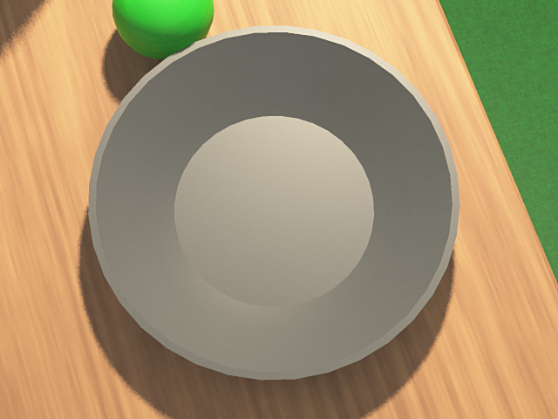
(1) Is the gap between the camera and the plate @ (274, 202) smaller than 23 cm?
Solution: Nope
(2) Let me know whether the spot at (197, 121) is farther from the camera than 70 cm.
Solution: Nope
(3) Estimate, in the real 3D scene, the distance from the spot at (197, 121) to the plate @ (274, 202). Reply in plain English.
Solution: Somewhere around 4.7 cm.
